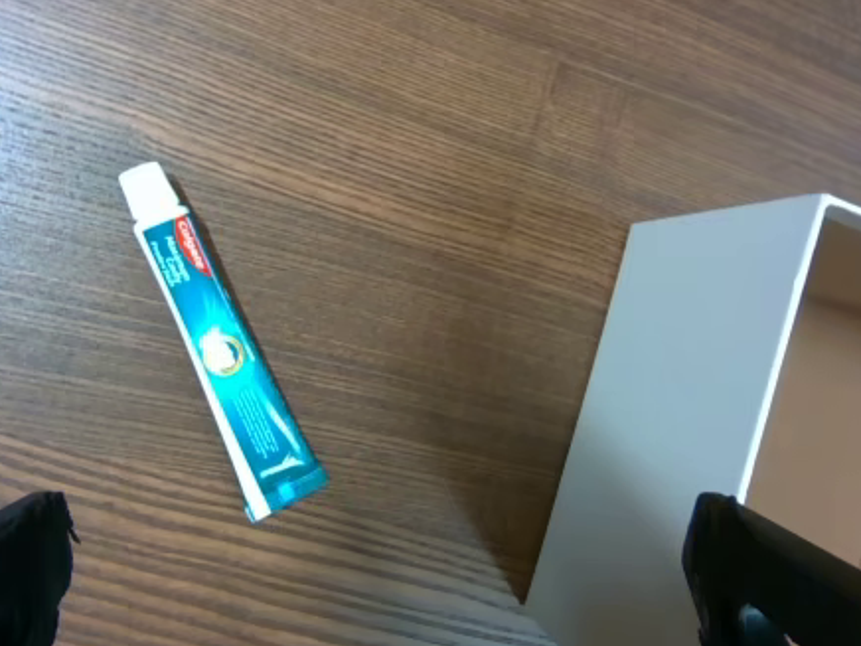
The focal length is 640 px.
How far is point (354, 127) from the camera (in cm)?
26.9
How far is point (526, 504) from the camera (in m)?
0.289
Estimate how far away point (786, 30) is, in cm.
31.8
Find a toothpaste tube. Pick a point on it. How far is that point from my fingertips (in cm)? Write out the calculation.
Where the fingertips would meet: pixel (376, 525), depth ≈ 9.5 cm
Toothpaste tube: pixel (277, 467), depth ≈ 25.6 cm
Forward = object depth - fingertip depth = 25.6 - 9.5 = 16.1 cm
Right of the fingertips ≈ -4.1 cm
Down from the fingertips ≈ 3.3 cm
Straight-line distance = sqrt(forward^2 + right^2 + down^2) = sqrt(16.1^2 + (-4.1)^2 + 3.3^2) = 16.9 cm
